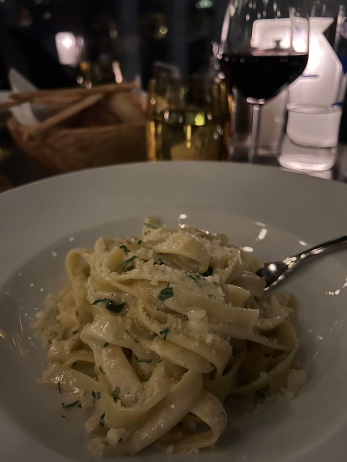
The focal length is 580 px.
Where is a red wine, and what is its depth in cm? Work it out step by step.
Location: (262, 71)
Edges: (225, 75), (304, 68)
Apparent span = √((304 - 225)² + (75 - 68)²) = 79 px
Real span ≈ 7.8 cm
Depth = focal length · real span / apparent span = 580 · 7.8 / 79 = 57.3 cm
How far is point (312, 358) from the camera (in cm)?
43.3
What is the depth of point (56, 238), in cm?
50.5
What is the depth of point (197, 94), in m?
0.601
